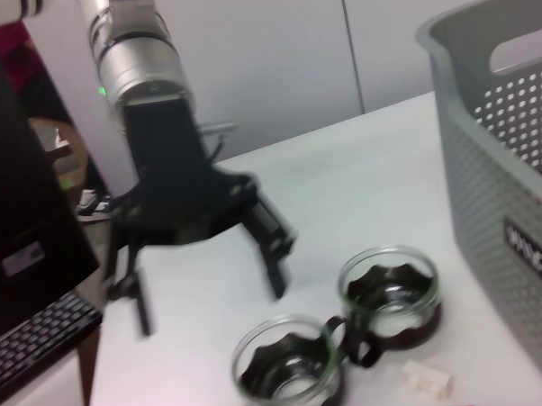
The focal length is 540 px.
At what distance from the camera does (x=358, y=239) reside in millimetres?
523

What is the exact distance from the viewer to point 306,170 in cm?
65.9

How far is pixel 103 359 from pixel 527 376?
0.338m

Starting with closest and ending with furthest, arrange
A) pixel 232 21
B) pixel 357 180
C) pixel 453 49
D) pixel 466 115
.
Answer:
1. pixel 466 115
2. pixel 453 49
3. pixel 357 180
4. pixel 232 21

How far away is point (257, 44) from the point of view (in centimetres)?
72.0

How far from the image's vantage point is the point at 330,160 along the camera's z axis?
663 mm

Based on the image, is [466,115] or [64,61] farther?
[64,61]

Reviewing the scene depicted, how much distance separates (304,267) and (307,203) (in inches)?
4.31

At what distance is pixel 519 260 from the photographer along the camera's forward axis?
1.084ft

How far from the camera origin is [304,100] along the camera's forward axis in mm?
770

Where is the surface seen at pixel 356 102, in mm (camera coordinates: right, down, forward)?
(124, -145, 783)

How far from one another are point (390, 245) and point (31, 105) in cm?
204.7

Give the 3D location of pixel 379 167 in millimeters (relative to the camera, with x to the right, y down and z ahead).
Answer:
(124, -40, 620)

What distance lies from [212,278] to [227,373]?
122 mm

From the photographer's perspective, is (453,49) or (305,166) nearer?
(453,49)

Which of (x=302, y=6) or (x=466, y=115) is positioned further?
(x=302, y=6)

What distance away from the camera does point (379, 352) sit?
40.2 cm

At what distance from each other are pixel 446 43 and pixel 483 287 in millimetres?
188

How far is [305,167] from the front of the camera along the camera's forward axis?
0.666m

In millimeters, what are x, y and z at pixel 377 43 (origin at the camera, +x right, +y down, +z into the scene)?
(145, -217, 744)

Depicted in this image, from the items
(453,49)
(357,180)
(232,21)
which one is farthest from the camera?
(232,21)

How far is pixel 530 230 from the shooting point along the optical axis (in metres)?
0.300

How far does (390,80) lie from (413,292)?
1.392 ft
